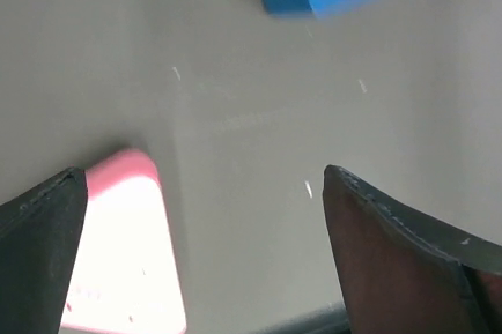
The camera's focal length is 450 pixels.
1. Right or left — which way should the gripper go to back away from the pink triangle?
right
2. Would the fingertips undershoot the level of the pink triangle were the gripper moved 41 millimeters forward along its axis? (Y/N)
N
